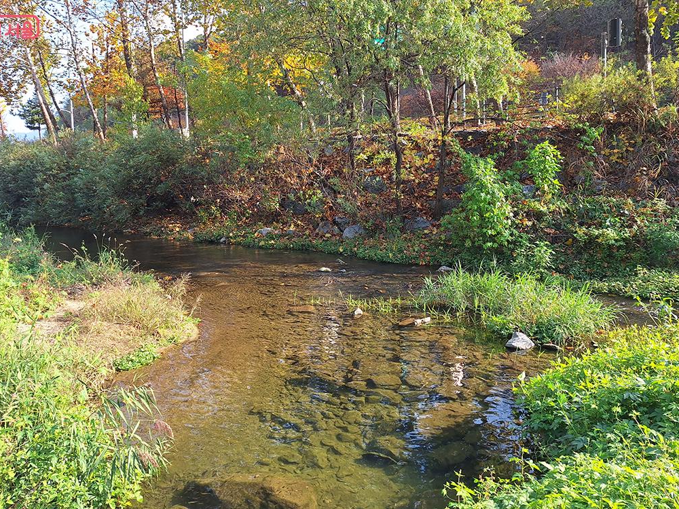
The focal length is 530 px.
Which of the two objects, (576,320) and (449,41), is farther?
(449,41)

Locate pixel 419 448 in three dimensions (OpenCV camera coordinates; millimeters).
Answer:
(746, 1806, 4891)

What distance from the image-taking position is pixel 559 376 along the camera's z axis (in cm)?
480

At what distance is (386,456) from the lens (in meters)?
4.78

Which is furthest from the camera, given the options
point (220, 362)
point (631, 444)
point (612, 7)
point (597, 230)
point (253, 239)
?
point (612, 7)

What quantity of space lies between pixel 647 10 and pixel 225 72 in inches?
533

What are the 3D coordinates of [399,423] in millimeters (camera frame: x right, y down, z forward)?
(613, 1723, 5376)

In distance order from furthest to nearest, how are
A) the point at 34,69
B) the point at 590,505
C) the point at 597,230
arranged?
the point at 34,69 → the point at 597,230 → the point at 590,505

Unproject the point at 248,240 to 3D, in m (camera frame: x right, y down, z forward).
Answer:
(-2.95, -0.45, 16.90)

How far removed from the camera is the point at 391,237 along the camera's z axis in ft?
47.6

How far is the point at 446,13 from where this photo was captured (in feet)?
39.7

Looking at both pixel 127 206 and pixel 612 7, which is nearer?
pixel 127 206

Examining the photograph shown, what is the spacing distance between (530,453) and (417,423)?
1.11 meters

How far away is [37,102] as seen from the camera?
5081 centimetres

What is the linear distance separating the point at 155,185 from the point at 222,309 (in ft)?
44.8

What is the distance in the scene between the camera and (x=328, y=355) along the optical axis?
286 inches

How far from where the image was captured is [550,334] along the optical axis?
7.42 meters

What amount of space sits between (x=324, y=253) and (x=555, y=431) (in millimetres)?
10914

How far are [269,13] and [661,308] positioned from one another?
12553 mm

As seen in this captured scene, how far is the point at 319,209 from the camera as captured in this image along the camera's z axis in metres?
16.8

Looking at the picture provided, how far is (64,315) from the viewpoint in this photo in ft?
24.8

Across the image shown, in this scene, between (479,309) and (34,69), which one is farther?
(34,69)

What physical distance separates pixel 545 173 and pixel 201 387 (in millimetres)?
9555
